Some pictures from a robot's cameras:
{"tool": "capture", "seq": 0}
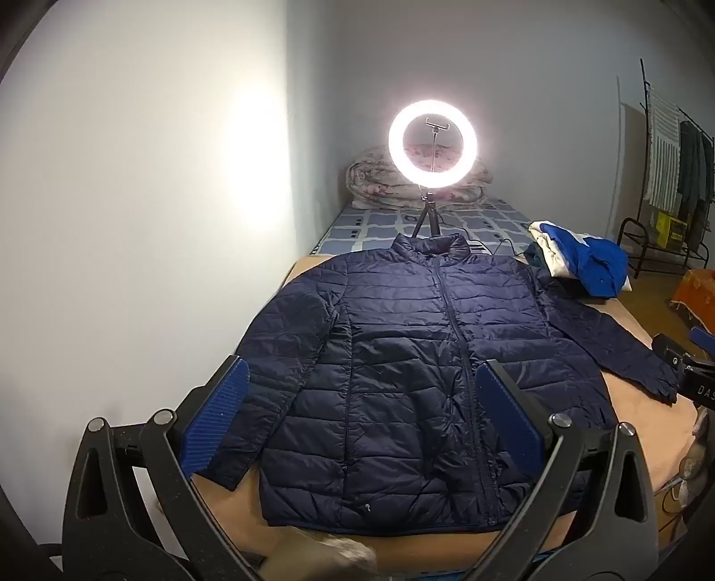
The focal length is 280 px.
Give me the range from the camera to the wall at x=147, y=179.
9.6 in
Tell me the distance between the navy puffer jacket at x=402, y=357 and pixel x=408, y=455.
6.4 in
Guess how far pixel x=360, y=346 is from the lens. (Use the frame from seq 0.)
17.8 in
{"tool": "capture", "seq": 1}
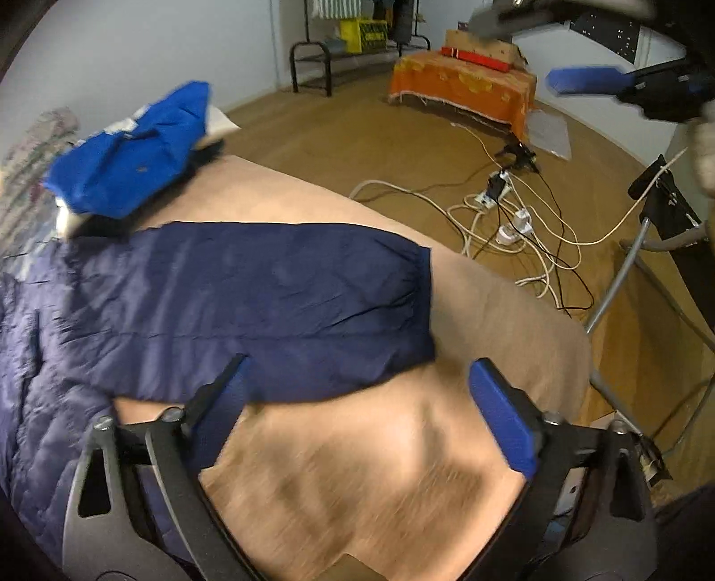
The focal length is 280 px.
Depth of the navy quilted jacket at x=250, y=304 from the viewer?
8.2 in
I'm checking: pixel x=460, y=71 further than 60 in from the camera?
nope
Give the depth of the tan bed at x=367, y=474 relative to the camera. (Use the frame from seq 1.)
5.8 in
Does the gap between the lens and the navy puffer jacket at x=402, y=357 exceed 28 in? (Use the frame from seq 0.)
nope
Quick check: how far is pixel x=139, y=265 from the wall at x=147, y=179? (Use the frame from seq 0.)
4.2 in
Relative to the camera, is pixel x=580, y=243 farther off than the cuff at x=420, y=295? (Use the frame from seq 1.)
yep
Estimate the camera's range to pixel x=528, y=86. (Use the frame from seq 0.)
46.4 in
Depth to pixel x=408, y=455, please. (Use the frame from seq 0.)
11.3 in
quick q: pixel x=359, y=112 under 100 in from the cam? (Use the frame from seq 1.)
yep
